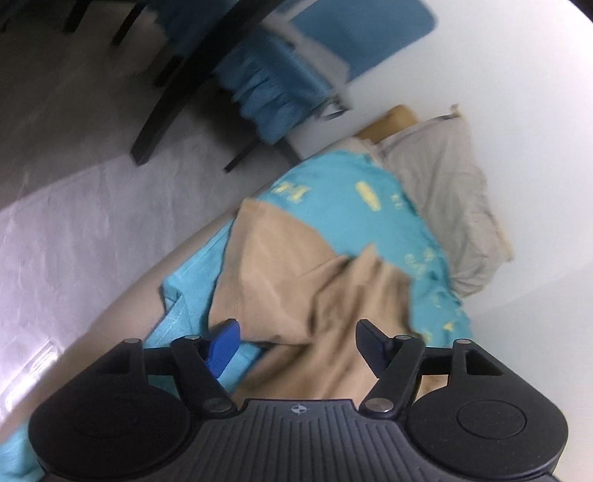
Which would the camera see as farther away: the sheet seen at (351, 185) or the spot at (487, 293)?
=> The spot at (487, 293)
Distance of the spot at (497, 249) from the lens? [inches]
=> About 35.4 in
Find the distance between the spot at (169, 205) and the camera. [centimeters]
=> About 65.8 cm
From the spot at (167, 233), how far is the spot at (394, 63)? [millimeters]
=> About 990 mm
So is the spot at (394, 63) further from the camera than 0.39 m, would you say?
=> Yes
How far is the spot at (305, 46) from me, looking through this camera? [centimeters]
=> About 65.0 cm
